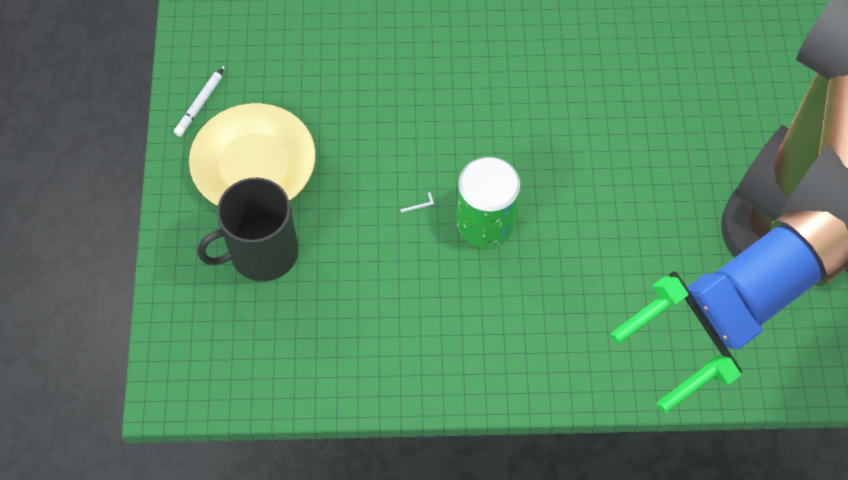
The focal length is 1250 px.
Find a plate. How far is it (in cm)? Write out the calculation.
Location: (252, 150)
Opposite edges: (190, 157), (314, 148)
Size in the image = sqrt((314 - 190)^2 + (157 - 148)^2) = 124 px
True size ≈ 16.2 cm
Depth = focal length * true size / size in the image = 1250 * 16.2 / 124 = 163.3 cm
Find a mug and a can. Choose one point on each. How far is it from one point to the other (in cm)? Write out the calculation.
Mug: at (254, 220), depth ≈ 159.8 cm
Can: at (487, 201), depth ≈ 149.6 cm
Offset in the image plane ≈ 29.3 cm
Depth offset = 159.8 - 149.6 = 10.2 cm
Total distance = sqrt(offset in the image plane^2 + depth offset^2) = sqrt(29.3^2 + 10.2^2) = 31.0 cm
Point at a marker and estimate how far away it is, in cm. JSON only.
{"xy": [198, 102], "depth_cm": 167.2}
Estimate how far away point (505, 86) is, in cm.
169.7
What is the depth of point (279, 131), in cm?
165.6
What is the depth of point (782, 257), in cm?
118.3
